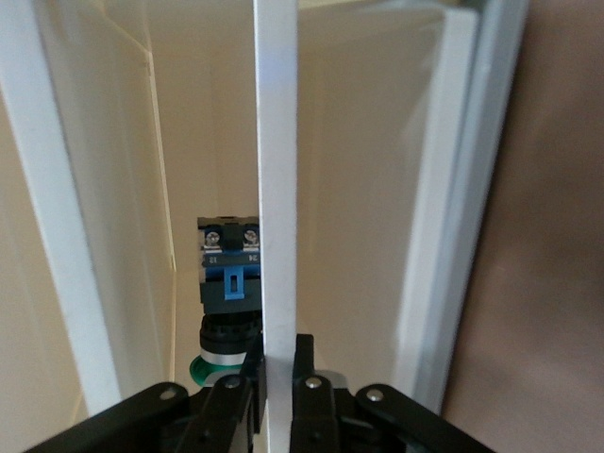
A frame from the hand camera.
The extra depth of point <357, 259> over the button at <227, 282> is 7 centimeters.
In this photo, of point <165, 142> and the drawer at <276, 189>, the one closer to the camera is the drawer at <276, 189>.
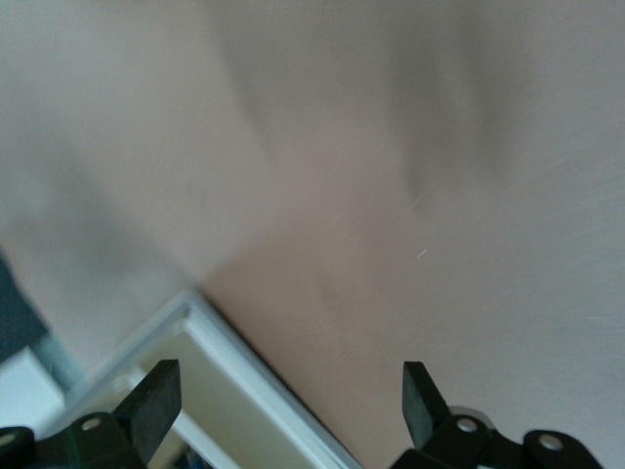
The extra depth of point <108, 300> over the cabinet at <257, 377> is 12 centimeters.
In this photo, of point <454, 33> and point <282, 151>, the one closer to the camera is point <454, 33>.
